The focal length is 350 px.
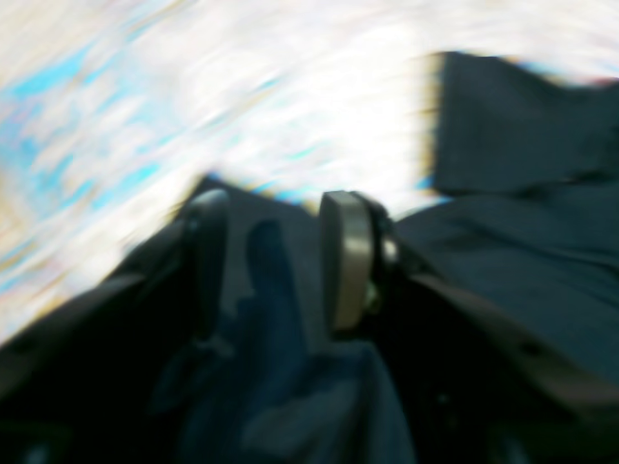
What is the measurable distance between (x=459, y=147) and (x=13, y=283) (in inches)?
10.58

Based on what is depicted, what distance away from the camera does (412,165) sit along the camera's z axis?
8.97 inches

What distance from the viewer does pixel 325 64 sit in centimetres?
22.5

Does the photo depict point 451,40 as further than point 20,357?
Yes

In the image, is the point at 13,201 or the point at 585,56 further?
the point at 585,56

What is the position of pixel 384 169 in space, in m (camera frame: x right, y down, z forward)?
(0.046, -0.039, 0.224)

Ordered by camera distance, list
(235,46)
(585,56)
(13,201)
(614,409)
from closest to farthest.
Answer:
(614,409)
(13,201)
(235,46)
(585,56)

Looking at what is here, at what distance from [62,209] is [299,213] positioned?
0.423ft

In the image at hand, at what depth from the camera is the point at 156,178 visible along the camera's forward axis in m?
0.192

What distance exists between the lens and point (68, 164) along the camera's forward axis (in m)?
0.183

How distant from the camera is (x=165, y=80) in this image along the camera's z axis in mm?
201

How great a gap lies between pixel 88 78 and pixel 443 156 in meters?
0.219

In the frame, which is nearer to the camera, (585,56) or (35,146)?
(35,146)

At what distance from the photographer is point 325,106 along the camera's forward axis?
22.1 centimetres

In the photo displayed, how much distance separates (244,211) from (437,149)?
132mm

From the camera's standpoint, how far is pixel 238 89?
21.1 centimetres

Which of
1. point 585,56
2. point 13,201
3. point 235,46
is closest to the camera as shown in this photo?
point 13,201

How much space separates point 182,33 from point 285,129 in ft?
0.279

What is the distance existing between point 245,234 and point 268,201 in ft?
0.088

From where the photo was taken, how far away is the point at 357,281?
0.088m

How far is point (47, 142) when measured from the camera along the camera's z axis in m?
0.182

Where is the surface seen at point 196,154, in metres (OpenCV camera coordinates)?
(-0.065, -0.045, 0.199)

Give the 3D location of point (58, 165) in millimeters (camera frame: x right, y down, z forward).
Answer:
(-137, -36, 182)
